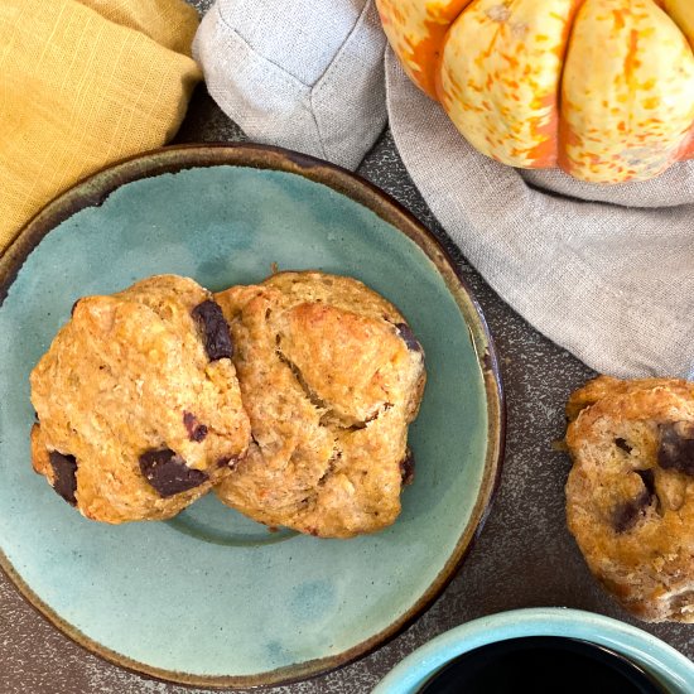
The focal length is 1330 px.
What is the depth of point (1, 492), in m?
0.438
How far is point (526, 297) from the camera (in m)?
0.437
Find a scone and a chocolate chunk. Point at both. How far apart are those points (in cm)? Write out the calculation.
Scone: at (322, 404), depth ~ 39.9 cm
Chocolate chunk: at (169, 472), depth ~ 38.2 cm
Gap in the image plane ~ 4.7 cm
Depth gap = 39.9 - 38.2 = 1.7 cm
Straight-line distance = sqrt(gap in the image plane**2 + depth gap**2) = sqrt(4.7**2 + 1.7**2) = 5.0 cm
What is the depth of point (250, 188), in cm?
42.6
